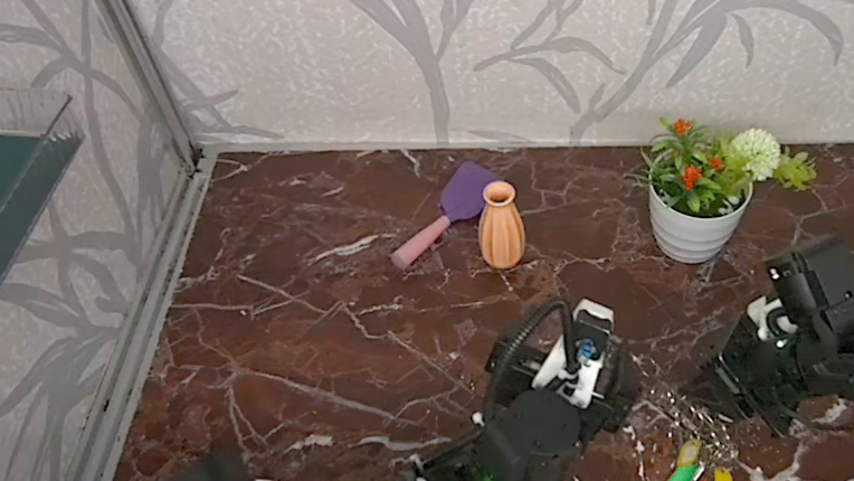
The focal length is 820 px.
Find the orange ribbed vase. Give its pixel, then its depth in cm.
(502, 236), 103.4 cm
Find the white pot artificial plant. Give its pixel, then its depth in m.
(701, 185), 0.993 m
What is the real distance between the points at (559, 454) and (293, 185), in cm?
72.9
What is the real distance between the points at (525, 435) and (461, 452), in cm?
8.5
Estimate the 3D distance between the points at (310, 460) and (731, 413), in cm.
48.3
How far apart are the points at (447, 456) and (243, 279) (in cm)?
52.4
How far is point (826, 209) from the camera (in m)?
1.163
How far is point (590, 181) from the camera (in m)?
1.197
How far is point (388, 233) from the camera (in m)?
1.134
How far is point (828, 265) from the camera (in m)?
0.644
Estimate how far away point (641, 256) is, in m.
1.110
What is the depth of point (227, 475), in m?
0.481
